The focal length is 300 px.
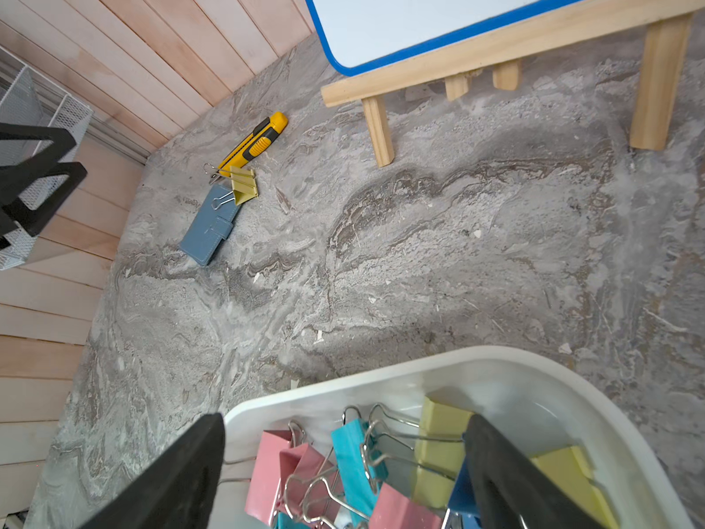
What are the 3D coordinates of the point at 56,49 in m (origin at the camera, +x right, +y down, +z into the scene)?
(-0.598, -0.405, 0.571)

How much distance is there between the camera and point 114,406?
1.448ft

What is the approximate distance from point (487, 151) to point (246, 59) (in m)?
0.524

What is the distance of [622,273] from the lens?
174 mm

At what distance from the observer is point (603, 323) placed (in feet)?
0.564

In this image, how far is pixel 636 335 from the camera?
0.536 feet

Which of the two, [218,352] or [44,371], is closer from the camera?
[218,352]

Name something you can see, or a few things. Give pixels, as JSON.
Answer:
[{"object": "white storage box", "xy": [350, 374]}]

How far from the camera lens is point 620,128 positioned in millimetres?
197

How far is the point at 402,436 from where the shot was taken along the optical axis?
0.672ft

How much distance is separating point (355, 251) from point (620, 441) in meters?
0.209

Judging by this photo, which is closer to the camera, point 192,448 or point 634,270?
point 192,448

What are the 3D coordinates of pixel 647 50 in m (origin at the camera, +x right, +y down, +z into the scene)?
(0.148, -0.101, 0.152)

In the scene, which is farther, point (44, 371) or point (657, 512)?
point (44, 371)

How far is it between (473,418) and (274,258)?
0.952 feet

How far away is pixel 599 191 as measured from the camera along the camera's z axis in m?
0.193

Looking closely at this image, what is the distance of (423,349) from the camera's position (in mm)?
221

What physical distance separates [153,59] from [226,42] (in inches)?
6.69
